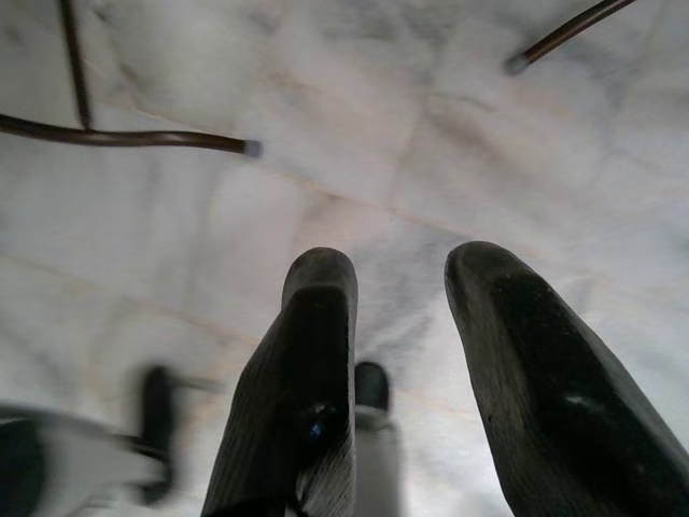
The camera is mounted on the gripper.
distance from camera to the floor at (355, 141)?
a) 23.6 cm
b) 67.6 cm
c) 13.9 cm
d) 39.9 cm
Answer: b)
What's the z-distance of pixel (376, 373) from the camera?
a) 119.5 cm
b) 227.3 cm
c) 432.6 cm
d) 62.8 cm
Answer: d)
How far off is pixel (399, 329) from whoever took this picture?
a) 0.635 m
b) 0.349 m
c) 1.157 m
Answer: a)
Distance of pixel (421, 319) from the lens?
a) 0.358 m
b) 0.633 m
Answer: b)
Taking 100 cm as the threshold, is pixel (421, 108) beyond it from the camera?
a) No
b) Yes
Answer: a)
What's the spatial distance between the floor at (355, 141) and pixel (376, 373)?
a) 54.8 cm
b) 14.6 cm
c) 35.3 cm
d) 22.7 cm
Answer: c)
